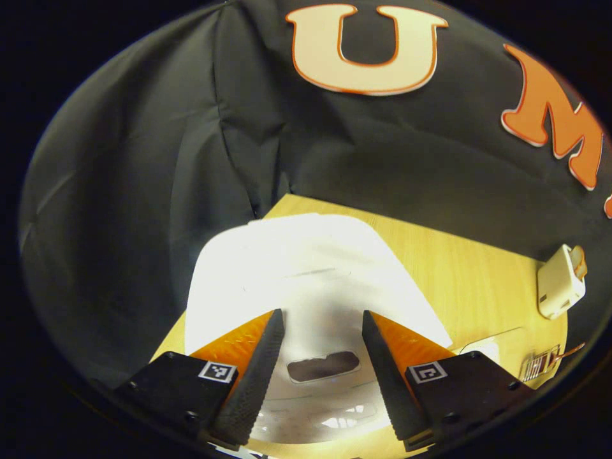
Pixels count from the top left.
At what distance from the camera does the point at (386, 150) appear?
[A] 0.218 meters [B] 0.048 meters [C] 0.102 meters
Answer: [A] 0.218 meters
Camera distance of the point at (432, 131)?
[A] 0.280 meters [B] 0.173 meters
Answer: [B] 0.173 meters
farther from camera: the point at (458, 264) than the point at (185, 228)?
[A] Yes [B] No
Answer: [B] No
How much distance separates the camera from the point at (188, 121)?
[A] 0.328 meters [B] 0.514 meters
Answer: [A] 0.328 meters
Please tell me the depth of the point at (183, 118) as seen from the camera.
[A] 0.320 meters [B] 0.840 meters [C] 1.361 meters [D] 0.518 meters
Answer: [A] 0.320 meters
